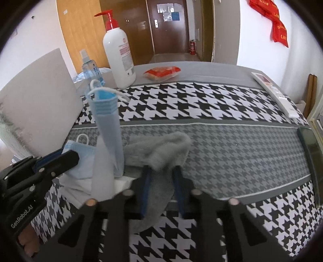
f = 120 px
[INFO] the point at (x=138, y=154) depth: 0.13 m.
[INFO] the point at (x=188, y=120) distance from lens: 0.18 m.
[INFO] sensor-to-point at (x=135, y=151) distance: 0.14 m.
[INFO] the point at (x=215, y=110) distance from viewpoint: 0.18 m.
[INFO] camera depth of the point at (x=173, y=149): 0.12 m.
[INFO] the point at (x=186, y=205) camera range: 0.07 m.
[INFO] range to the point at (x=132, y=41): 1.48 m.
